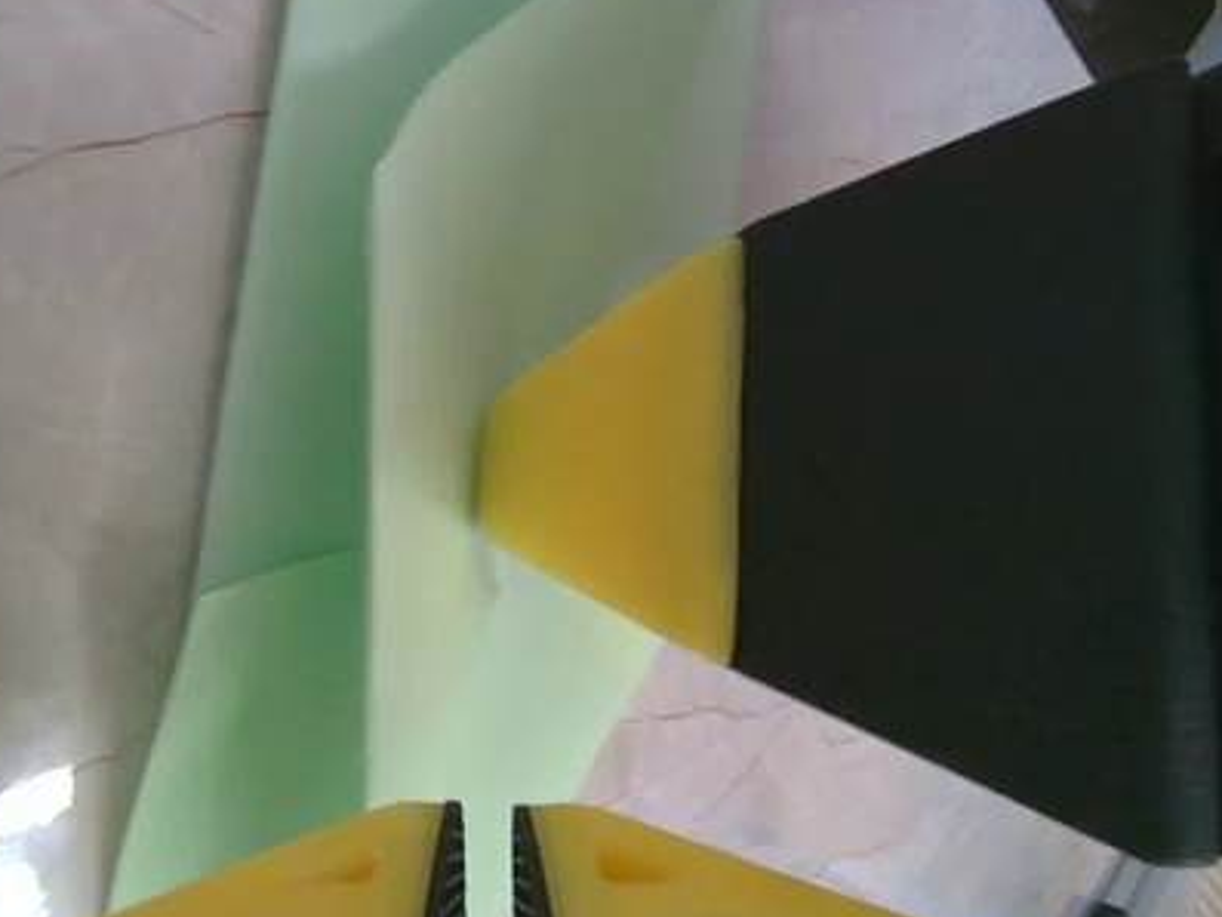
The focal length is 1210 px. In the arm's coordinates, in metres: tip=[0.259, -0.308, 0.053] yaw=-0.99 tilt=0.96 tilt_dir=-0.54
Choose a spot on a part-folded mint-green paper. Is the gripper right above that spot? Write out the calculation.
Part-folded mint-green paper: pixel (527, 1)
Where the gripper would land: (188, 759)
Gap right in the picture ≈ 0.049 m
Gap up in the picture ≈ 0.079 m
Picture right, in the arm's axes = (cos(yaw), sin(yaw)) = (cos(-0.99), sin(-0.99)) = (0.549, -0.836)
Picture up, in the arm's axes = (-sin(yaw), cos(yaw)) = (0.836, 0.549)
Move = gap right × picture right + gap up × picture up = 0.049 × (0.549, -0.836) + 0.079 × (0.836, 0.549) = (0.093, 0.002) m
Goal = tip + move = (0.259, -0.308) + (0.093, 0.002) = (0.352, -0.306) m
Distance to move = √(0.093² + 0.002²) = 0.093 m
Lined up (within 0.02 m)? 0.093 ≥ 0.02, so no
